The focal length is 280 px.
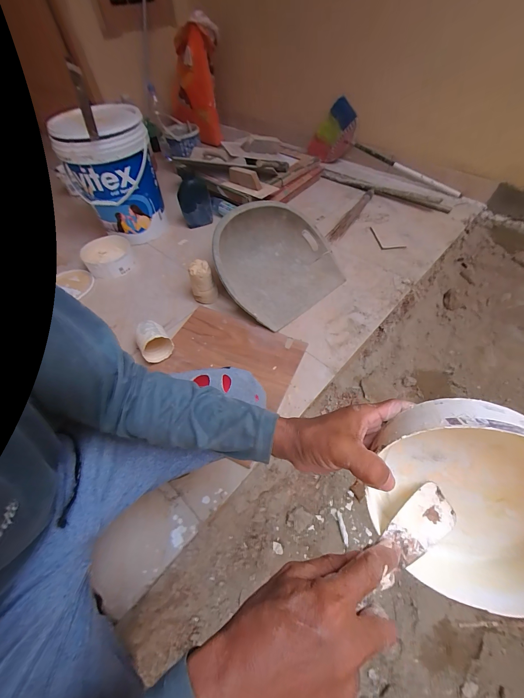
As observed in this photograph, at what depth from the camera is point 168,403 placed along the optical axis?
0.334 metres

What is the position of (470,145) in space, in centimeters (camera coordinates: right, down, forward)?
(96.0, -93.8, 127.0)

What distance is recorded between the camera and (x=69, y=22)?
1.703 meters

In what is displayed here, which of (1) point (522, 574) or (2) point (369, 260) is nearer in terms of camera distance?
(1) point (522, 574)

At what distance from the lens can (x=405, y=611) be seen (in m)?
0.615

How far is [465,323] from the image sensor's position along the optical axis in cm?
109.8

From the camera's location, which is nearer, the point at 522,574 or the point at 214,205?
the point at 522,574

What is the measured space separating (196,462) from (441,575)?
306mm

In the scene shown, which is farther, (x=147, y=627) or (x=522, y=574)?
(x=147, y=627)

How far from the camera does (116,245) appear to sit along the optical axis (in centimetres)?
114.7

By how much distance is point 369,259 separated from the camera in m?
1.075

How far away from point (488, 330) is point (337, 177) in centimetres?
104.1

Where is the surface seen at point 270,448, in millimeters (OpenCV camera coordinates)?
(10, 112, 310)

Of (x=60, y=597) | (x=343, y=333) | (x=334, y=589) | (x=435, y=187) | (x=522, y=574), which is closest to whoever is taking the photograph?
(x=334, y=589)

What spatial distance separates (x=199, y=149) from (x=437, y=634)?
6.237 ft

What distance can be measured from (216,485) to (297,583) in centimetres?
45.8

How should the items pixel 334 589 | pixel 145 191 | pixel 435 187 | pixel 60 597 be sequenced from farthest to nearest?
pixel 435 187 → pixel 145 191 → pixel 60 597 → pixel 334 589

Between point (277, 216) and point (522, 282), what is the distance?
1051mm

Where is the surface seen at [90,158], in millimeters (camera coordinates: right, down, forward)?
(-561, -623, 904)

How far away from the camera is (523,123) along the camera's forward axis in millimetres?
1092

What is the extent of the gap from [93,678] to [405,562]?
13.76 inches

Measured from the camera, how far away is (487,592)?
0.833 ft

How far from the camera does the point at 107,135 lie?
92.0cm
